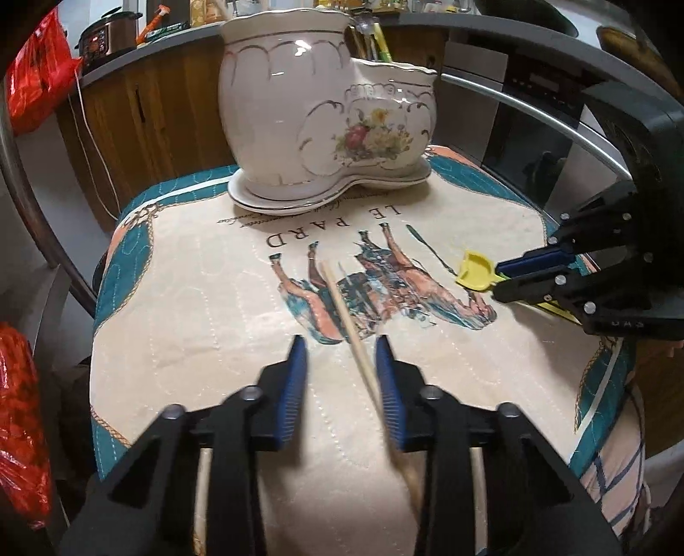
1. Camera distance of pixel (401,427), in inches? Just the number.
2.7
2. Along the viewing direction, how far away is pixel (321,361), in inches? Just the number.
4.9
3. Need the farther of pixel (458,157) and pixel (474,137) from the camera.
pixel (474,137)
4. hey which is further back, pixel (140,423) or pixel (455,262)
pixel (455,262)
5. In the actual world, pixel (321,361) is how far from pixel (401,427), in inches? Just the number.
2.5
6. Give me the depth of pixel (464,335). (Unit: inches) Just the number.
5.3
